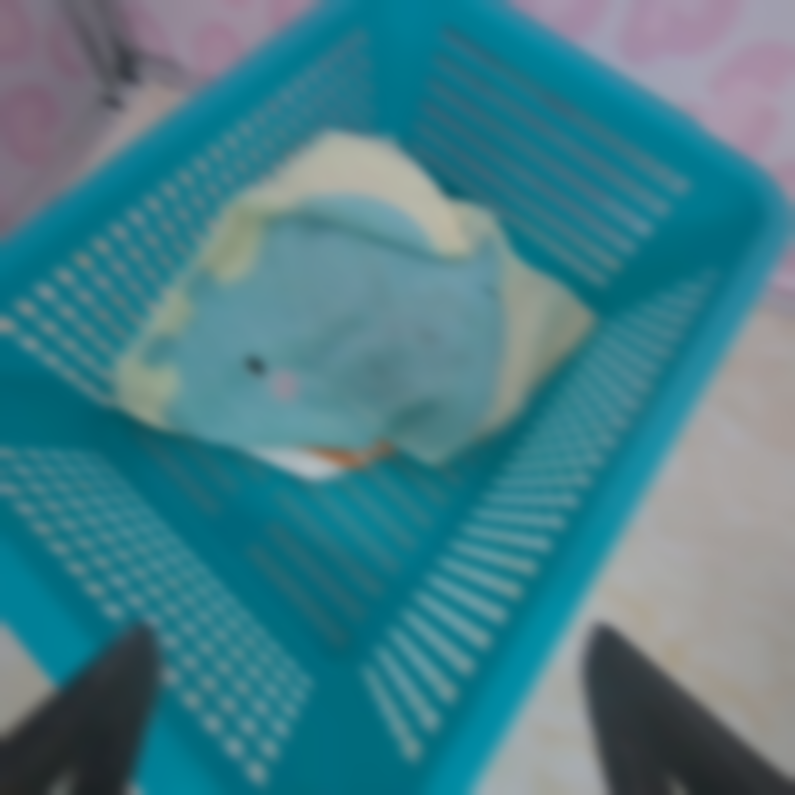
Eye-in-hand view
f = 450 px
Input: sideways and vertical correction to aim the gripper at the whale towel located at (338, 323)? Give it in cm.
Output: left: 1.4cm, then up: 1.2cm
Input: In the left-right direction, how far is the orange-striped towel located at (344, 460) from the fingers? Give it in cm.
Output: left: 1.1cm
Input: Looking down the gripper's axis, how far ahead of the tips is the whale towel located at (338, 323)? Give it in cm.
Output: 17.2cm
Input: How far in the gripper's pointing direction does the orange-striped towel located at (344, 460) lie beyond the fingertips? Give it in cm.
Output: 15.1cm
